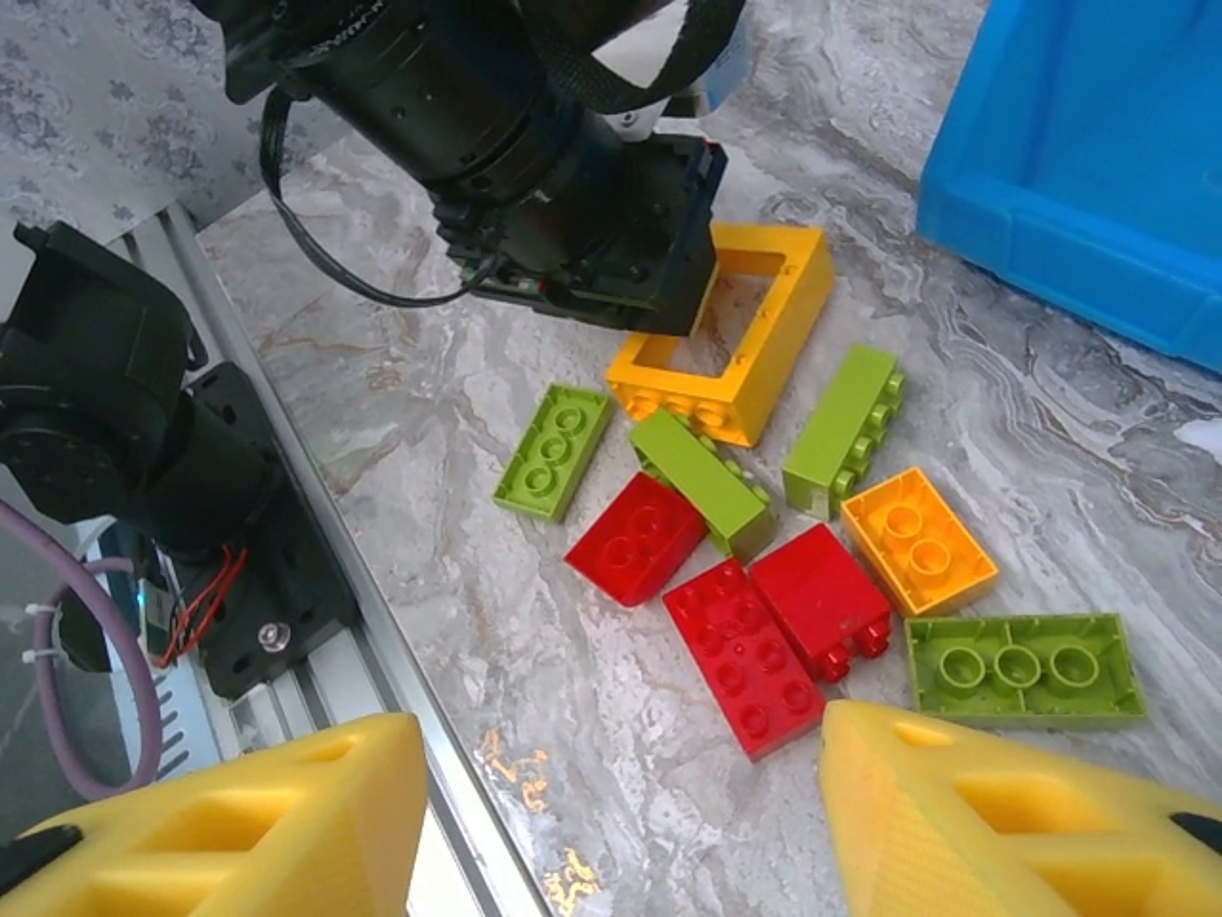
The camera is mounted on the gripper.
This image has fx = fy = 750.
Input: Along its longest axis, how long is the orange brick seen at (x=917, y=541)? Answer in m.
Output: 0.049 m
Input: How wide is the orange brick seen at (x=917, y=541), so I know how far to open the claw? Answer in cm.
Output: 3.4 cm
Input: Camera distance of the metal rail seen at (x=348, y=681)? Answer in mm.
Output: 318 mm
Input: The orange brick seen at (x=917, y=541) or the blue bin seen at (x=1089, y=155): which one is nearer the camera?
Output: The orange brick
